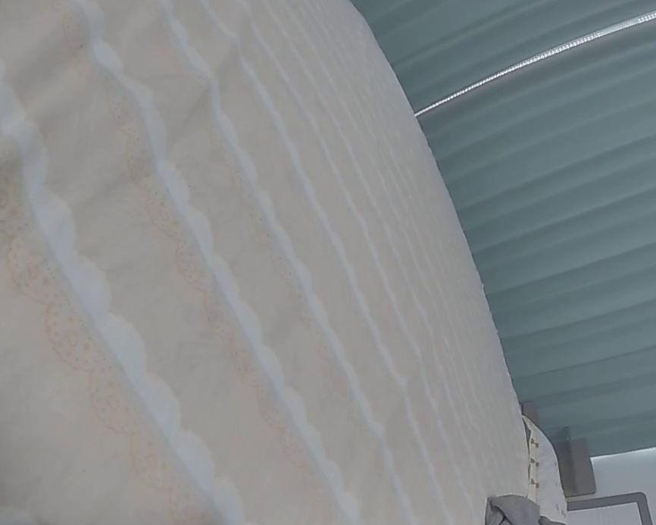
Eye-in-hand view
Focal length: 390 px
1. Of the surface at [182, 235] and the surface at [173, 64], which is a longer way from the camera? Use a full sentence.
When the surface at [182, 235] and the surface at [173, 64] are compared by camera distance, the farther is the surface at [173, 64].
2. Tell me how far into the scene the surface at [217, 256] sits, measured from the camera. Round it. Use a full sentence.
From the lens, the surface at [217, 256] is about 0.21 m away.
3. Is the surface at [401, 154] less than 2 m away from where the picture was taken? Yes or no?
Yes.
